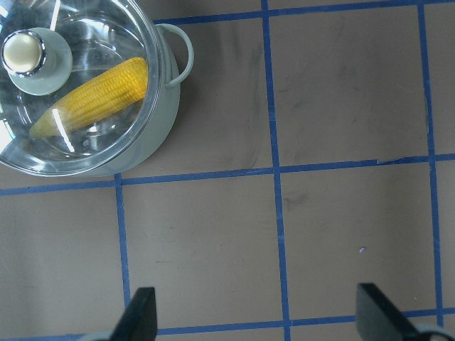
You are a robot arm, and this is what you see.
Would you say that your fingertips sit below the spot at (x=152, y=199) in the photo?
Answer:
yes
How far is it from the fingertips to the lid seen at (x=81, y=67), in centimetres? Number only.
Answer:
41.0
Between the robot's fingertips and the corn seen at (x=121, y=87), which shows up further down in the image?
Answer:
the robot's fingertips
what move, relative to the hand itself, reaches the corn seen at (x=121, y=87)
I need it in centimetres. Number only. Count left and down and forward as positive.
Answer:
14.7, -13.9, 26.3
